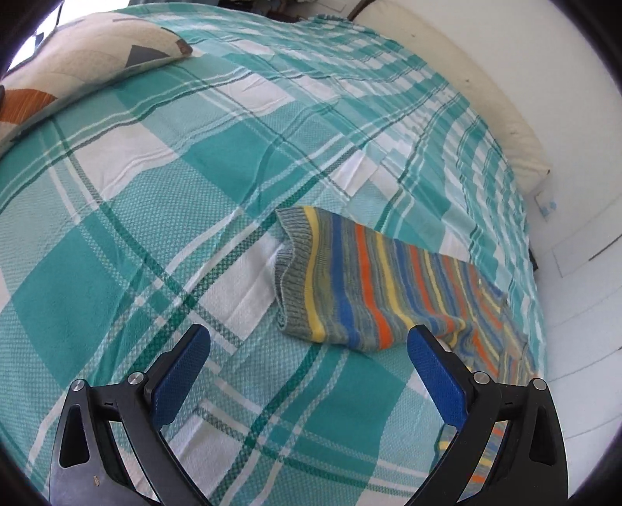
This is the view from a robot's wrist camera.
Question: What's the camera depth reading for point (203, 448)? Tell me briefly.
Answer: 89 millimeters.

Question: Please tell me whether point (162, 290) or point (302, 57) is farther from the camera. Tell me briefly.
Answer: Probably point (302, 57).

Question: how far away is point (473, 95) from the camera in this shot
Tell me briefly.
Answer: About 922 millimeters from the camera.

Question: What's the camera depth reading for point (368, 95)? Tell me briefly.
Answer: 501 millimeters or so.

